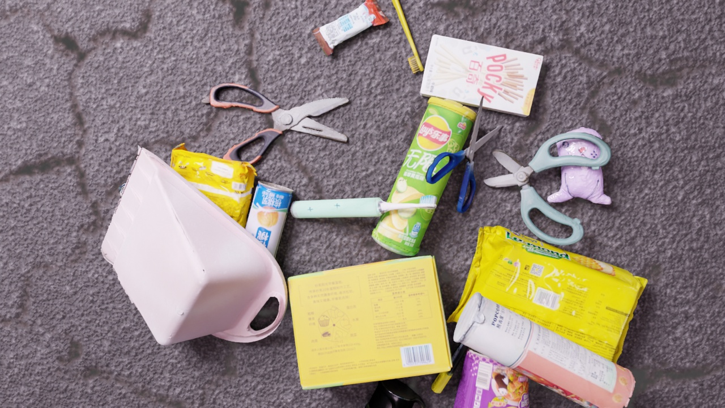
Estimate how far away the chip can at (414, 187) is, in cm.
72.8
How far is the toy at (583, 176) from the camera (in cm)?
72.6
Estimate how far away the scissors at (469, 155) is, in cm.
71.1
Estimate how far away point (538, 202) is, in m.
0.70
